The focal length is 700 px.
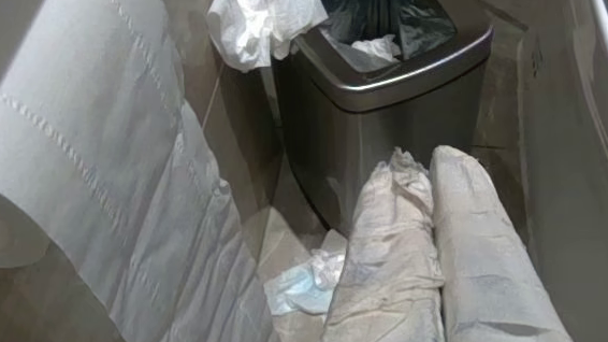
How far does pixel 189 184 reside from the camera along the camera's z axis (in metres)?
0.28

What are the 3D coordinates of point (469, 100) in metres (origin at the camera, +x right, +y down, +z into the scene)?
(0.166, -0.069, 0.684)

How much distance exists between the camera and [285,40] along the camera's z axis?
643 millimetres

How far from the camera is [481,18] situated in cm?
64.5

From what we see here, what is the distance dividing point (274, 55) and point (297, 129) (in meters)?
0.11

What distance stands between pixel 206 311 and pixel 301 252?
0.51 m

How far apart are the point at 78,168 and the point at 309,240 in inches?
25.71

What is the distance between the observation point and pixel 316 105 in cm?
67.2

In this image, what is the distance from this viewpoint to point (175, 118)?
0.849 ft

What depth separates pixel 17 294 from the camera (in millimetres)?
356

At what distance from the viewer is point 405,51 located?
789 mm

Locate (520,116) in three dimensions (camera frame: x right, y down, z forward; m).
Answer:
(0.299, -0.073, 0.940)

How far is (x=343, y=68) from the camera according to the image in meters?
0.63

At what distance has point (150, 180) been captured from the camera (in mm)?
244

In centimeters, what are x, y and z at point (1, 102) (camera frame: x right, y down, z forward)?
(-7.1, -1.6, 17.1)

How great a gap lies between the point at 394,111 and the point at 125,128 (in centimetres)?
44.0
